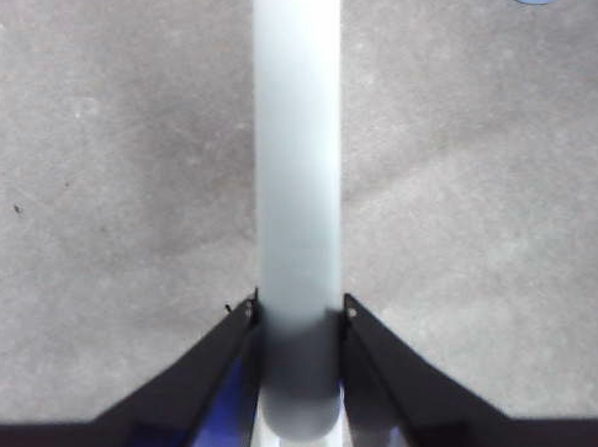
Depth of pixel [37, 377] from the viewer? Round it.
~28 centimetres
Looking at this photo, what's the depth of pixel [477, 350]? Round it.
~30 centimetres
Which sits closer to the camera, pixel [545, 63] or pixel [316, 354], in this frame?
Pixel [316, 354]
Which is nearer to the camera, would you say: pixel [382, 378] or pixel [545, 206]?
Pixel [382, 378]
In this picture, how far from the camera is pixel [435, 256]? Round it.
~31 centimetres
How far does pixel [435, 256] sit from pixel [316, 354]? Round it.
~20 centimetres
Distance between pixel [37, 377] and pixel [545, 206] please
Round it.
~29 centimetres
